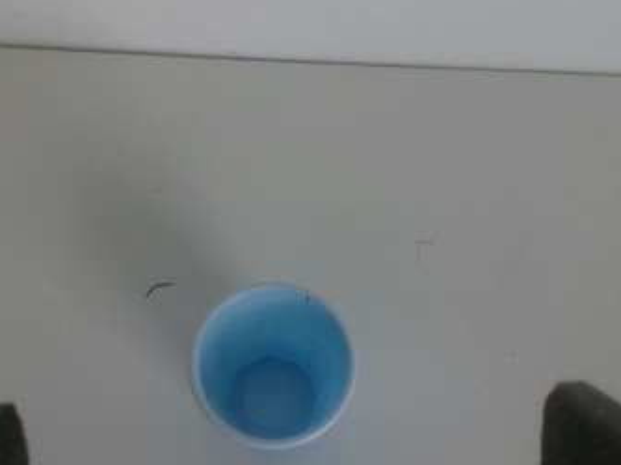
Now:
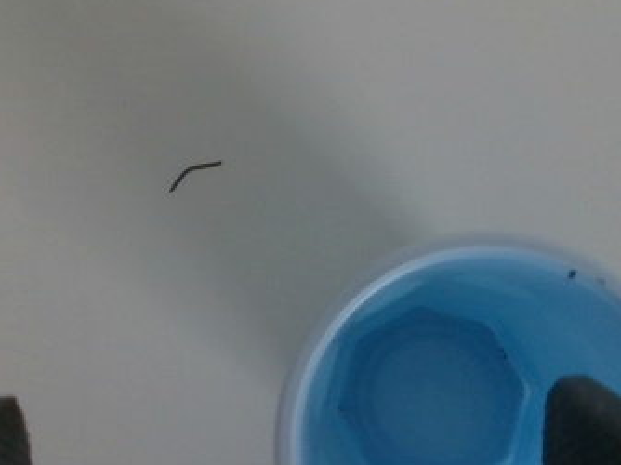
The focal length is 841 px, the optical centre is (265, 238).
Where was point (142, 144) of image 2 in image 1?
[132, 274]
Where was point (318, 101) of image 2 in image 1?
[221, 256]
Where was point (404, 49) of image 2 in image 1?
[264, 233]
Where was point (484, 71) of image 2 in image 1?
[302, 245]
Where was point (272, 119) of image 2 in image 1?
[198, 264]
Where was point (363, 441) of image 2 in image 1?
[236, 420]
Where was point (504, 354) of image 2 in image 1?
[308, 377]
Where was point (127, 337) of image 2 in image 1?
[118, 367]
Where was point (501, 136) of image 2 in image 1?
[309, 275]
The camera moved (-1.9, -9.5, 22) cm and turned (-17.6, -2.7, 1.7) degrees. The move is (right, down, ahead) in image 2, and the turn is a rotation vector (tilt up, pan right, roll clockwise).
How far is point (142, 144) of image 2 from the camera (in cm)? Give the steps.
Same point in image 1: (132, 274)
Lens distortion: small
Without the rotation = (132, 274) rotated by (17.6, 2.7, -1.7) degrees = (166, 14)
Shift in y = 14 - 144 = -130 px
Pixels from centre = 14 - 238 = -224 px
Depth = (focal length * move down - pixels from centre * move ahead) / shift = (841 * (-9.5) - (-224) * 22) / (-130) = (-7989.5 - (-4928)) / (-130) = -3061.5 / (-130) = 23.6 cm
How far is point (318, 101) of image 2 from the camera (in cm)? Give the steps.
Same point in image 1: (221, 256)
Lens distortion: small
Without the rotation = (221, 256) rotated by (17.6, 2.7, -1.7) degrees = (257, -8)
Shift in y = -8 - 101 = -109 px
Pixels from centre = -8 - 238 = -246 px
Depth = (focal length * move down - pixels from centre * move ahead) / shift = (841 * (-9.5) - (-246) * 22) / (-109) = (-7989.5 - (-5412)) / (-109) = -2577.5 / (-109) = 23.6 cm
